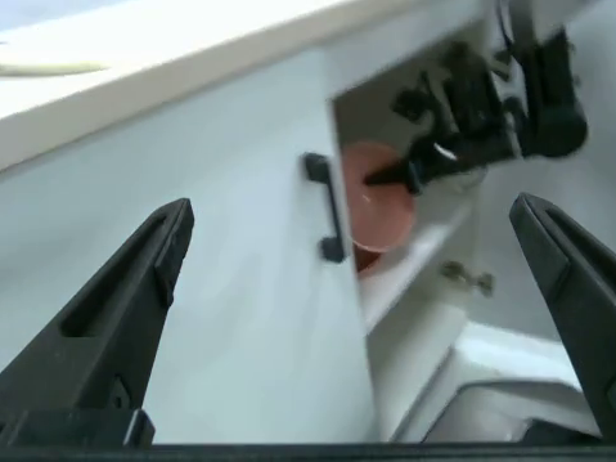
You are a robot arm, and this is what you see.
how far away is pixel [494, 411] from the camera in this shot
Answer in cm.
80.7

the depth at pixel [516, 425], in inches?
30.8

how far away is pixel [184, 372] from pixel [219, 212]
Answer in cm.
10.2

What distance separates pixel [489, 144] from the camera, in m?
0.465

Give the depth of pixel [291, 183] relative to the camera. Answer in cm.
28.5

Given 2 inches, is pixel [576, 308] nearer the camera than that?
No

